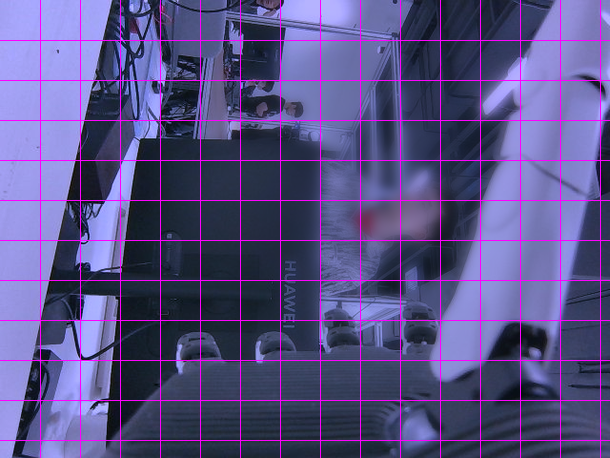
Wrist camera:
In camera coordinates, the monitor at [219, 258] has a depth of 70.5 cm.
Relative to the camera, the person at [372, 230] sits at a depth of 178.7 cm.
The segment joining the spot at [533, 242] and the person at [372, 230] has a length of 170.0 cm.
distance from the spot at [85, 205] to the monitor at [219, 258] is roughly 27.3 cm
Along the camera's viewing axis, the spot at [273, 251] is 71.1 cm out.
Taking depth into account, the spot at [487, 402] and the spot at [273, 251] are 62.8 cm apart.
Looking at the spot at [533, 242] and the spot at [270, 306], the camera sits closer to the spot at [533, 242].
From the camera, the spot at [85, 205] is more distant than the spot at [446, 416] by 67.9 cm.
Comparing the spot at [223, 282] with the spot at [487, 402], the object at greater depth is the spot at [223, 282].
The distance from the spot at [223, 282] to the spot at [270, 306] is 10.1 cm.
